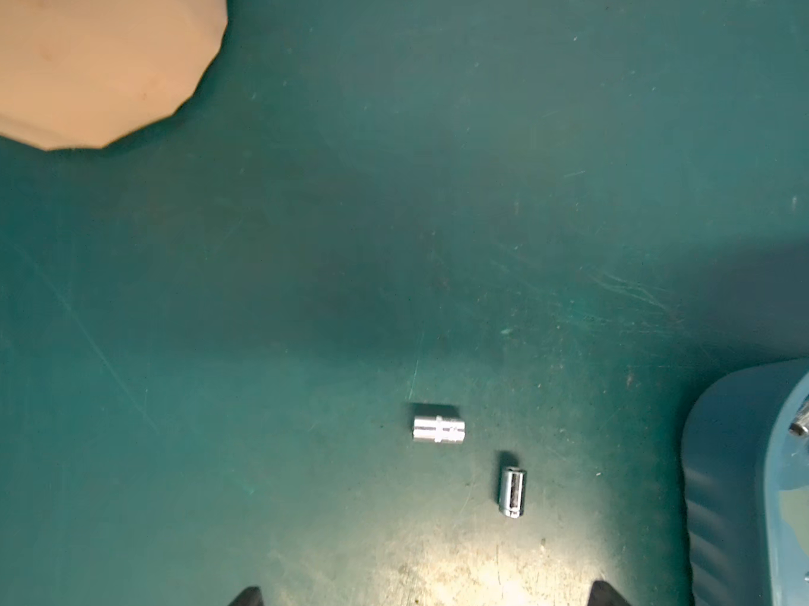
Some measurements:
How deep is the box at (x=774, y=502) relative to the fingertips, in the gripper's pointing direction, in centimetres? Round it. Roughly 4 centimetres.
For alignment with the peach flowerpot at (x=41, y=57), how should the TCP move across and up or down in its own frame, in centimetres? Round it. Move the gripper 13 centimetres left and 11 centimetres up.
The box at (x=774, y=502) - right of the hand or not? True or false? True.
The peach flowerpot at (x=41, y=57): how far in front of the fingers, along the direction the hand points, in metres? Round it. 0.10 metres along the approach axis.
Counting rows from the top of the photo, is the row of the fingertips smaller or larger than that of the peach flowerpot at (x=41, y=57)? The row number is larger for the fingertips.
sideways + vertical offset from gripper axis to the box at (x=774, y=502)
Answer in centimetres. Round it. The alignment correction needed for the box at (x=774, y=502) in the gripper's own frame is 13 centimetres right and 3 centimetres down.
